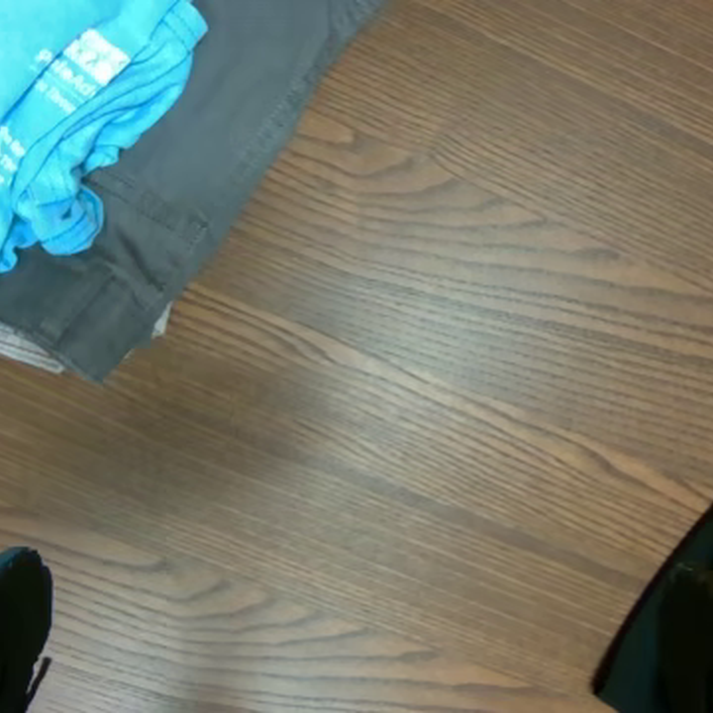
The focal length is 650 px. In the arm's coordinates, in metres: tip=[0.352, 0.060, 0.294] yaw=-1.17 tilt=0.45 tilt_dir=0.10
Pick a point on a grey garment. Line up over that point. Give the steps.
Grey garment: pixel (82, 304)
Where the gripper would land: (286, 400)
Offset right in the picture ≈ -0.099 m
Offset up in the picture ≈ 0.054 m
Picture right, in the arm's axes = (cos(yaw), sin(yaw)) = (cos(-1.17), sin(-1.17)) = (0.390, -0.921)
Picture up, in the arm's axes = (-sin(yaw), cos(yaw)) = (0.921, 0.390)
Move = offset right · picture right + offset up · picture up = -0.099 · (0.390, -0.921) + 0.054 · (0.921, 0.390) = (0.011, 0.112) m
Target = tip + move = (0.352, 0.060) + (0.011, 0.112) = (0.363, 0.172) m
Length of the move = √(0.011² + 0.112²) = 0.113 m
Lined up already (within 0.02 m)? 0.113 ≥ 0.02, so no
